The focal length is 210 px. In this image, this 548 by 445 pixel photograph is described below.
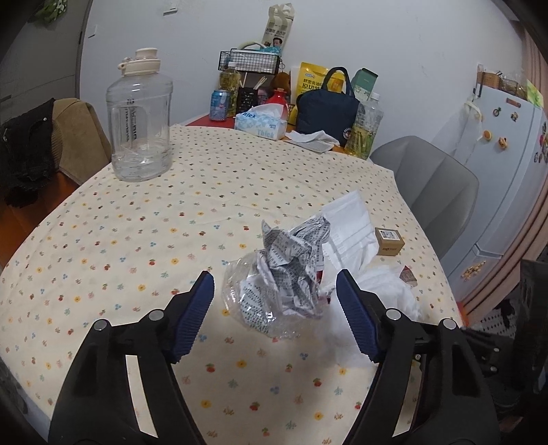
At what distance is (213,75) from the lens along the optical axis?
85.3 cm

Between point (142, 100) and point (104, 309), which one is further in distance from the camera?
point (142, 100)

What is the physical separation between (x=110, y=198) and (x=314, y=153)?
50.1 cm

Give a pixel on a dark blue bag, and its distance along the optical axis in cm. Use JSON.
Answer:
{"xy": [325, 110], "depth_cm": 63.6}

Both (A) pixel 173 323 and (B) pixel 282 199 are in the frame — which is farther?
(B) pixel 282 199

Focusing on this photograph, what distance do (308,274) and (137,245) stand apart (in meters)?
0.199

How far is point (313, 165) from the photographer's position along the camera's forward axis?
0.493 m

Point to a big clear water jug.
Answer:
[139,120]

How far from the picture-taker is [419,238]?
1.114ft

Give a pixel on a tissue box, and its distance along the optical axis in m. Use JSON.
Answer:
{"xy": [262, 123], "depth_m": 0.553}

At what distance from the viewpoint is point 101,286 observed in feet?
0.509

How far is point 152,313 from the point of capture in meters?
0.071

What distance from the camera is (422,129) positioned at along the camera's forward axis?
2.947 ft

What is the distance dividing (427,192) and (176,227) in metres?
0.800

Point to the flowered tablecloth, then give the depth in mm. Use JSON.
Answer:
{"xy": [137, 240], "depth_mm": 215}

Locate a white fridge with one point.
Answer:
(507, 164)

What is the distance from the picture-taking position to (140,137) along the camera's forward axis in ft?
0.908

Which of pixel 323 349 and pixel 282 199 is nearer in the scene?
pixel 323 349

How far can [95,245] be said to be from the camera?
18.8cm

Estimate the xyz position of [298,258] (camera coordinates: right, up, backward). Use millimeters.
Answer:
(15, -25, -132)

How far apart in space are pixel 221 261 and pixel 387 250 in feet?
0.757

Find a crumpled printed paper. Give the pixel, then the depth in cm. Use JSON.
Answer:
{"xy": [291, 260], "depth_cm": 13.5}

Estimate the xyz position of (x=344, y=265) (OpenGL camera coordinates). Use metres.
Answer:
(0.074, -0.048, -0.207)
